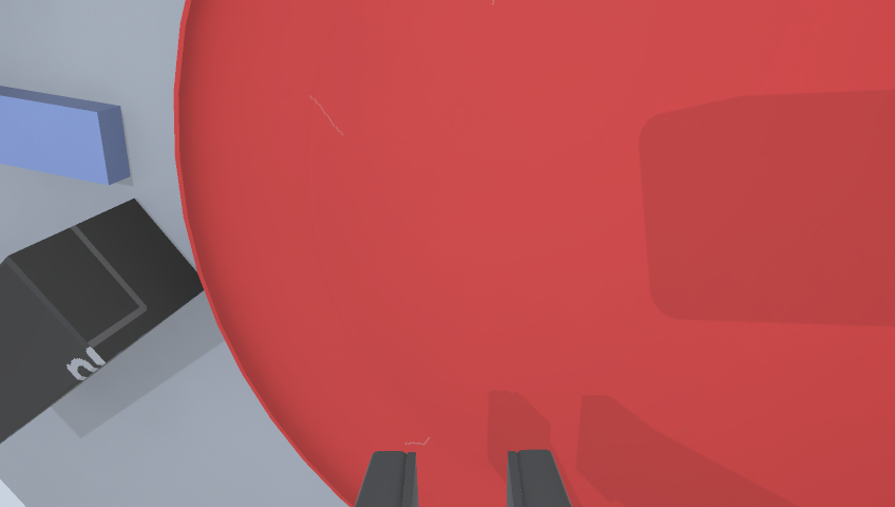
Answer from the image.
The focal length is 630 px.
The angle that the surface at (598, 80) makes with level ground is 0°.
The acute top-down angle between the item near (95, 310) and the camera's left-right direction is 38°.
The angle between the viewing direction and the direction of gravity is 29°.
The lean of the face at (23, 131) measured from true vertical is 90°.
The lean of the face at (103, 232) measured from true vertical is 0°.
